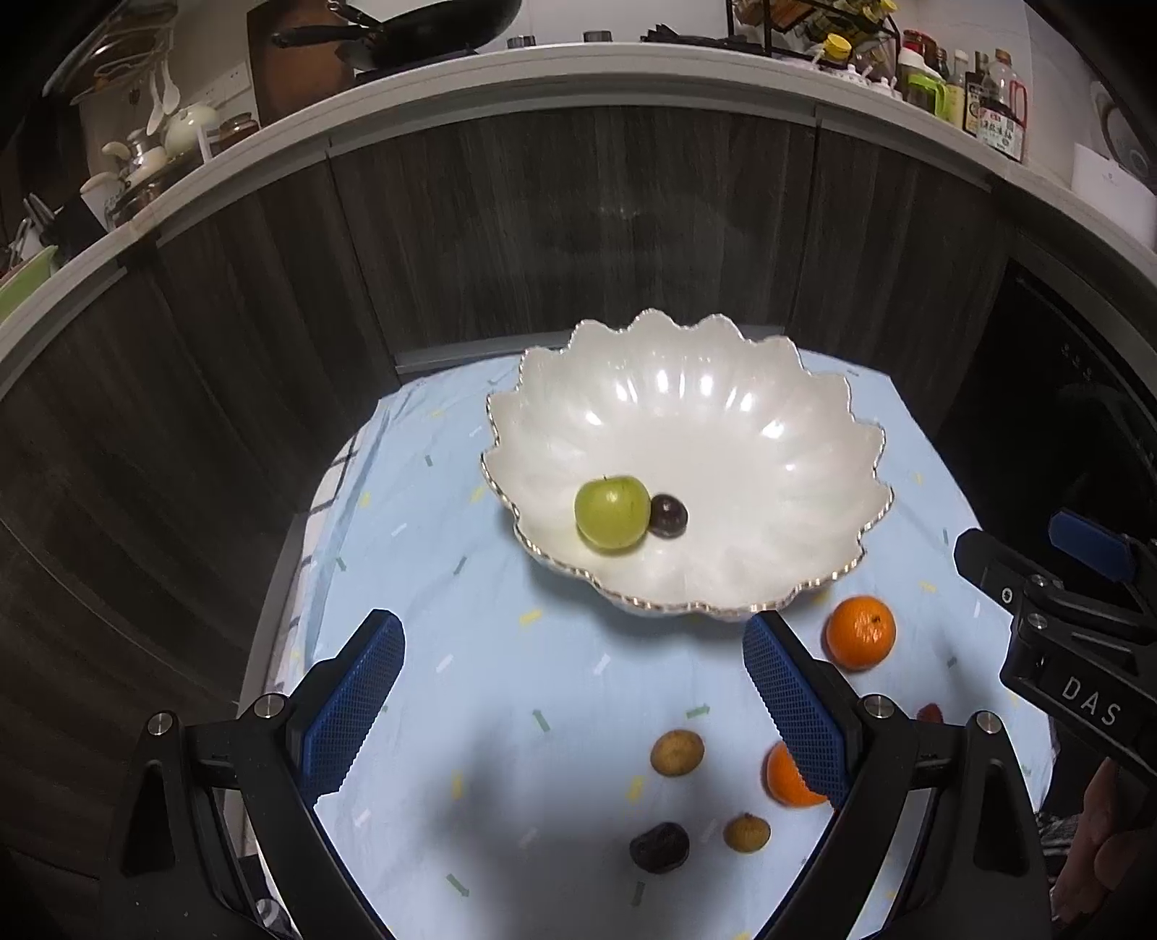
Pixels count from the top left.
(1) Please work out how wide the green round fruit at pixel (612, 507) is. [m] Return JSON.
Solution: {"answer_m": 0.047}
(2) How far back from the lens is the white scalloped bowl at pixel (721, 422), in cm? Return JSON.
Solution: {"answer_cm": 36.4}
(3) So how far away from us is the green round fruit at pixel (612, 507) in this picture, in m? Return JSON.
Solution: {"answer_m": 0.265}
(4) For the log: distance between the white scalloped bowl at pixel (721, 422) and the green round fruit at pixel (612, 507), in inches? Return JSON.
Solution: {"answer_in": 6.2}
